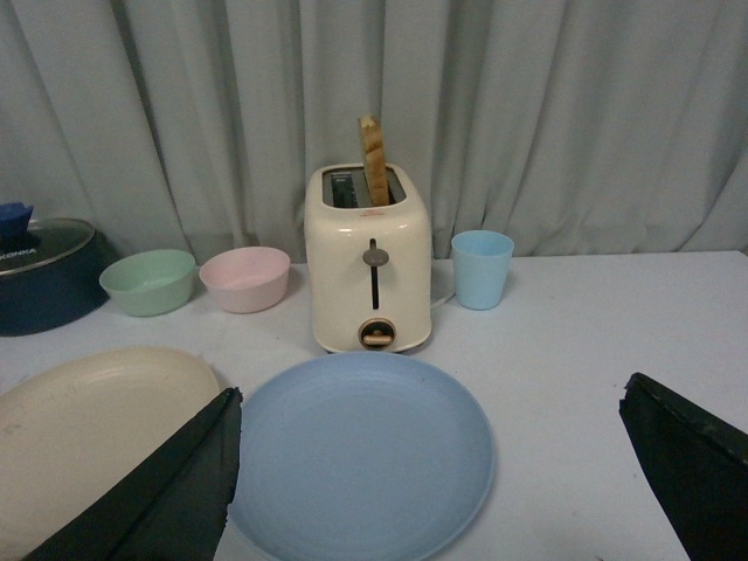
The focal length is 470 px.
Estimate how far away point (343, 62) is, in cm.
55.6
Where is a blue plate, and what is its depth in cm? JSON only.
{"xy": [367, 456], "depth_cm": 39.9}
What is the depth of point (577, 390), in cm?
46.9
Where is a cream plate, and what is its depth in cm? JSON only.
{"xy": [87, 420], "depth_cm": 44.3}
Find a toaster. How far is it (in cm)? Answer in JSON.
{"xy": [367, 250], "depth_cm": 44.3}
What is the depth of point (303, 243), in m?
0.696
